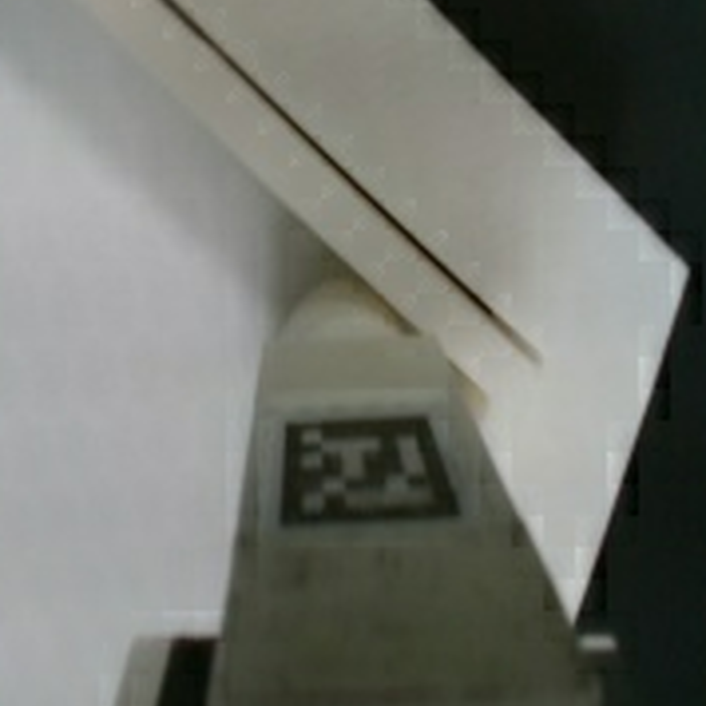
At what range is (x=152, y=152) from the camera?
0.412 feet

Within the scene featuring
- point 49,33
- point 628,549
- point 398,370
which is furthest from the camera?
point 628,549

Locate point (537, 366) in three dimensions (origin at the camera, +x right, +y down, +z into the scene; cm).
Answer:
(3.2, 0.1, 11.2)

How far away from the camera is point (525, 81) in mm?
133

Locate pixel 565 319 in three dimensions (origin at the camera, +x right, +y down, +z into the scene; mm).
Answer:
(37, -3, 111)

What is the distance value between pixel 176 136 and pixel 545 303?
73 mm

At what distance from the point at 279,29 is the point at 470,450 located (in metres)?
0.051

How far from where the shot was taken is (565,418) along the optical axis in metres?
0.113

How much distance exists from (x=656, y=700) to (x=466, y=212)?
9.2 cm

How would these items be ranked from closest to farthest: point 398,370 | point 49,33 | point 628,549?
1. point 398,370
2. point 49,33
3. point 628,549

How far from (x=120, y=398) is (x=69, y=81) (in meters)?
0.037

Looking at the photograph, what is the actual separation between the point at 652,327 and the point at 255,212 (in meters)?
0.076

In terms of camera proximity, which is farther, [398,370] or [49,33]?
[49,33]

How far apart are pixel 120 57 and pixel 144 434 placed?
4.4 centimetres

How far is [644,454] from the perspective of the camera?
0.145 meters

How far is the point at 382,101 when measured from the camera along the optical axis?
0.104 m

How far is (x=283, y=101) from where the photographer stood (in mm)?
102

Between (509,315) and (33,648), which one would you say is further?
(33,648)

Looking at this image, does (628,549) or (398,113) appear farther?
(628,549)

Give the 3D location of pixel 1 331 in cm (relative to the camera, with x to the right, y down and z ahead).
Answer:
(-7.3, -0.3, 12.7)

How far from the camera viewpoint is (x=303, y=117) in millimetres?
103

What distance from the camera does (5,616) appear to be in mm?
134

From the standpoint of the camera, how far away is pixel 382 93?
0.103 metres
